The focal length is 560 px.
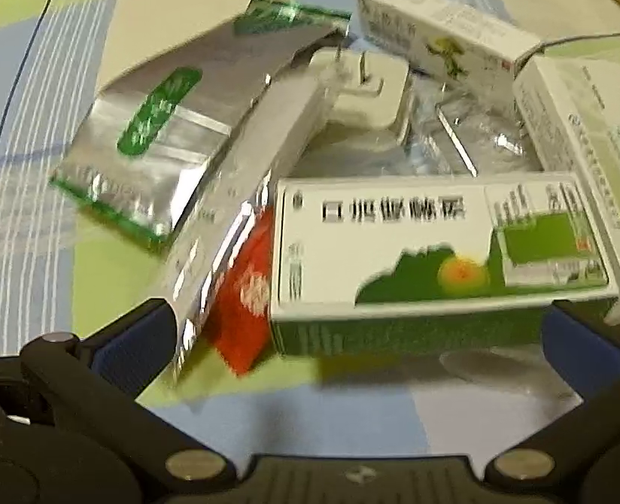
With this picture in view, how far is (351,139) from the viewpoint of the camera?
10.50 inches

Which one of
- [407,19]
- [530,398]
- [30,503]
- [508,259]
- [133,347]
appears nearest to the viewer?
[30,503]

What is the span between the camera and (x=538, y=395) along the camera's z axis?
0.21 meters

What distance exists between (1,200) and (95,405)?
0.28 metres

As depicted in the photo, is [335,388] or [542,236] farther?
[335,388]

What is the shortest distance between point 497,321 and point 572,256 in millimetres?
33

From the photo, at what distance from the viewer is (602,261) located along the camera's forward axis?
0.17 m

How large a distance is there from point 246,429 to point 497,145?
0.587 ft

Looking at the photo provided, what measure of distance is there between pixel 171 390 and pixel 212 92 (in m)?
0.14

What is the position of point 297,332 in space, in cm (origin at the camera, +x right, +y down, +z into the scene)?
(-0.4, 2.6, 17.8)

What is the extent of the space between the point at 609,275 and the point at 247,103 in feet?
0.60

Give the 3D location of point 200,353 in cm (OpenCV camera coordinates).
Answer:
(-4.8, 4.5, 24.0)

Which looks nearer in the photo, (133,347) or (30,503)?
(30,503)

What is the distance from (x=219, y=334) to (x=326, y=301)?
0.08 m

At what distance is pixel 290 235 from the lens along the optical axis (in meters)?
0.19

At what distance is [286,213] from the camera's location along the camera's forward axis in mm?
191

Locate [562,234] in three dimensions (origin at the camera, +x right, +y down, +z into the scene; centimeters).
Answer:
(8.5, -0.4, 17.7)

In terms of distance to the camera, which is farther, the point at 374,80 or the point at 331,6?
the point at 331,6

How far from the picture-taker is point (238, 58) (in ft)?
0.94

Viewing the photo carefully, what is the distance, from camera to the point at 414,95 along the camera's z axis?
294mm

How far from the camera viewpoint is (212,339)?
0.24 meters

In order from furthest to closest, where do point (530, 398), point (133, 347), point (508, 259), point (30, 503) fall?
point (530, 398)
point (508, 259)
point (133, 347)
point (30, 503)

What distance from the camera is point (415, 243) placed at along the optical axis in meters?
0.18
